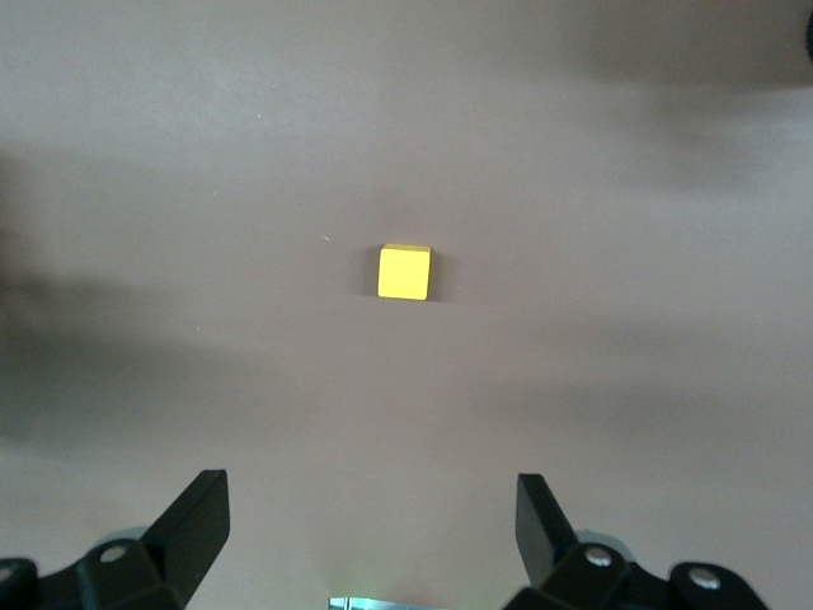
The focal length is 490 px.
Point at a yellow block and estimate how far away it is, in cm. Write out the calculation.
Pixel: (404, 263)
Endpoints: (402, 297), (406, 245)
Span in the image = √((406 − 402)² + (297 − 245)²) = 52 px
Physical span ≈ 5.2 cm
Depth = focal length × physical span ÷ span in the image = 490 × 5.2 ÷ 52 = 49.0 cm
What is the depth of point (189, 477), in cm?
62.2
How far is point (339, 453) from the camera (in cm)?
60.2
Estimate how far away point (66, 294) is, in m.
0.576
